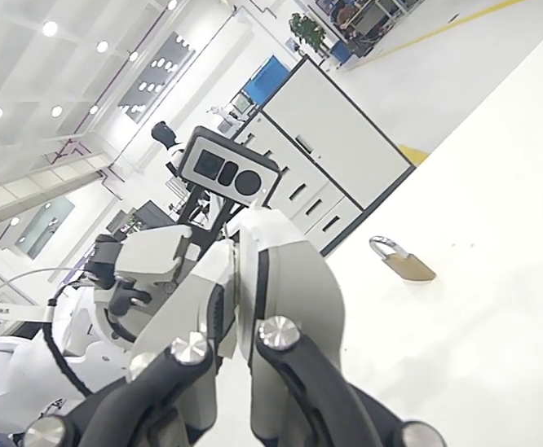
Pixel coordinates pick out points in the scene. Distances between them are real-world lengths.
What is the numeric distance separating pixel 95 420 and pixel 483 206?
0.421m

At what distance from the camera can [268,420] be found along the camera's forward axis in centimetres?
9.1

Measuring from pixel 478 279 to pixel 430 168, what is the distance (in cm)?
24.2

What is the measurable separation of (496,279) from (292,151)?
1617 millimetres

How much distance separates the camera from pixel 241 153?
264 mm

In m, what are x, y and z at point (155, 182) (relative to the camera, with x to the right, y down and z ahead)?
(-1.620, -0.598, 5.530)

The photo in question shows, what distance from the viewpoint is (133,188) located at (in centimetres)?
553.6

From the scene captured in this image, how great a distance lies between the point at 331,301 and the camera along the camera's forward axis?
0.101 metres

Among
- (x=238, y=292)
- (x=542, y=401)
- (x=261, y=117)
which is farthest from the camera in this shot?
(x=261, y=117)

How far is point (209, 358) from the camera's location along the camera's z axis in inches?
3.16

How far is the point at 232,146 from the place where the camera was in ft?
0.860

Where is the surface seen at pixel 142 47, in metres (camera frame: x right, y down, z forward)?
(-1.917, -2.702, 5.830)

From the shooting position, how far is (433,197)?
495 mm

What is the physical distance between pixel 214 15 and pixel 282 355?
21.910 feet

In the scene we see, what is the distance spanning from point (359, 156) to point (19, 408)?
5.776ft

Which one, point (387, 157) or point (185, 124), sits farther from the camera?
point (185, 124)

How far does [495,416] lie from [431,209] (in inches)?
10.71

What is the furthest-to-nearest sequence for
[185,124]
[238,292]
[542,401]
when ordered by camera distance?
[185,124] > [542,401] > [238,292]

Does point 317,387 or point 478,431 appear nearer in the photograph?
point 317,387

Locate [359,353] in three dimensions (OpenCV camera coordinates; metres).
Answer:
(0.090, 0.129, 0.396)

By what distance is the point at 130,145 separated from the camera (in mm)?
5625

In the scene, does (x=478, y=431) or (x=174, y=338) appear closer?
(x=174, y=338)

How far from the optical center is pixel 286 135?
6.176 ft
